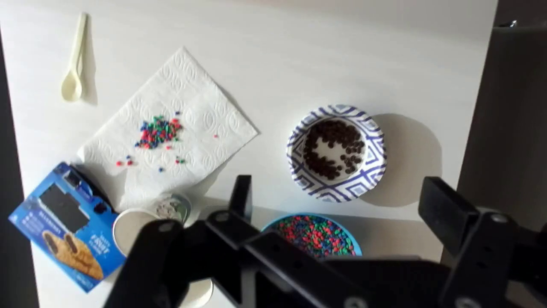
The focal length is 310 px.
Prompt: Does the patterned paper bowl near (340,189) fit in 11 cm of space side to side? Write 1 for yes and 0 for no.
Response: 0

